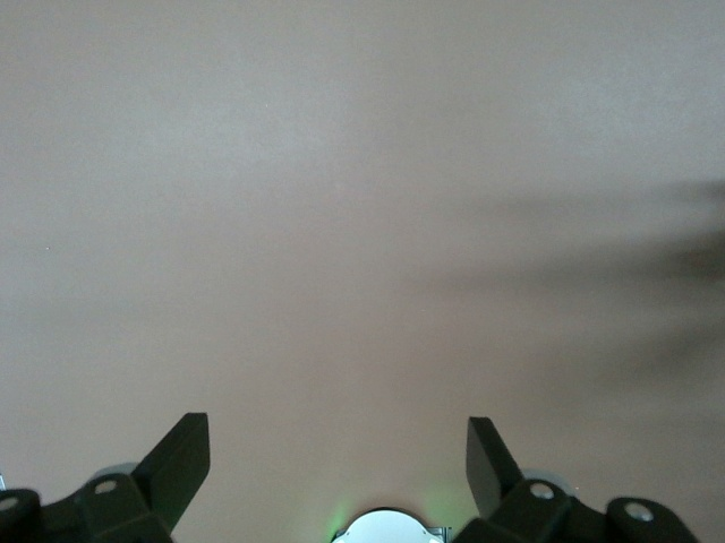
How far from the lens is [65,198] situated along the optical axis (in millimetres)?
615

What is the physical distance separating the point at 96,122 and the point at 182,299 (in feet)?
0.870

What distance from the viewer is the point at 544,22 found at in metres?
0.533

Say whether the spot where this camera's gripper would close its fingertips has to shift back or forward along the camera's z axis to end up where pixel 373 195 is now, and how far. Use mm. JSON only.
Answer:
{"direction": "forward", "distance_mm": 428}

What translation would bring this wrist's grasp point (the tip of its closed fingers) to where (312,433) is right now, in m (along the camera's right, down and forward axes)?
(-0.074, 0.183, 0.518)

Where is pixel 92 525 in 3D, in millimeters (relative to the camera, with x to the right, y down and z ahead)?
(-57, 52, 90)

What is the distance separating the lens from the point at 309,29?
21.59 inches

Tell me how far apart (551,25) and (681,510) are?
2.420 ft

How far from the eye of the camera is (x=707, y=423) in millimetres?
643

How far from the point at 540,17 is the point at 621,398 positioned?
53.5 centimetres

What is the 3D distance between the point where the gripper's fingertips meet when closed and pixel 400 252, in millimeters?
459

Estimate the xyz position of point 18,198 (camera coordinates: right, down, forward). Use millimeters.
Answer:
(-493, -111, 618)

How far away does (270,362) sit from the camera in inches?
25.88

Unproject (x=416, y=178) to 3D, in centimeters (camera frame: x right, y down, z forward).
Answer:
(6.7, -13.1, 58.5)

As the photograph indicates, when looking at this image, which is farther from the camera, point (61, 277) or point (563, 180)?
point (61, 277)

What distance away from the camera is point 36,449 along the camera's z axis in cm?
71.4

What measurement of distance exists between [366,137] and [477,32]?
0.186 m

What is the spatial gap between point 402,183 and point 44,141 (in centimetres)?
49.4

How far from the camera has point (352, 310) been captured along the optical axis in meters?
0.632

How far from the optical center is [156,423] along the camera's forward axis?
0.692m

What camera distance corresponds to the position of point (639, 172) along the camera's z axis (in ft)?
1.865

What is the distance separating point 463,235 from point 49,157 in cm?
58.2

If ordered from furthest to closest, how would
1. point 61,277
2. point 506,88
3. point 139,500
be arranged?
1. point 61,277
2. point 506,88
3. point 139,500

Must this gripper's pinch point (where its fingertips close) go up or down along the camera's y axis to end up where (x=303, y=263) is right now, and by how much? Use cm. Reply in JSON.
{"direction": "up", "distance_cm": 8.1}

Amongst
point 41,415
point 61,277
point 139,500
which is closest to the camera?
point 139,500

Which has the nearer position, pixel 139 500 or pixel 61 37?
pixel 139 500

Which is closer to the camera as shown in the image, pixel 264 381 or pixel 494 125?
pixel 494 125
